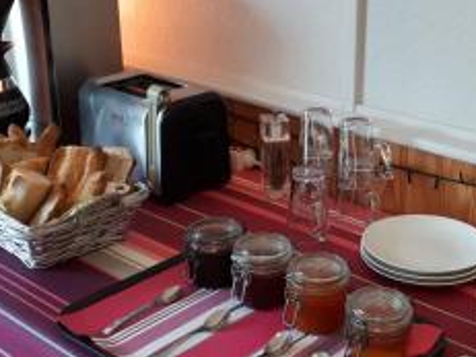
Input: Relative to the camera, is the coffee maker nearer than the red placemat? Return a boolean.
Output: false
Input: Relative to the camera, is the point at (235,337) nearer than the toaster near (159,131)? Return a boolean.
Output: true
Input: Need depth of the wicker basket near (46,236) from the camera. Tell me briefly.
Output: About 1.62 m from the camera.
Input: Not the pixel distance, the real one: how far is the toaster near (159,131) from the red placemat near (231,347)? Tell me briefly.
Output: 0.44 m or so.
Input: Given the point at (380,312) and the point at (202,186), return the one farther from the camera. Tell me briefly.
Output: Farther: the point at (202,186)
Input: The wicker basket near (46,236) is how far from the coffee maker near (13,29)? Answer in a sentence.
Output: I'd say 0.49 m.
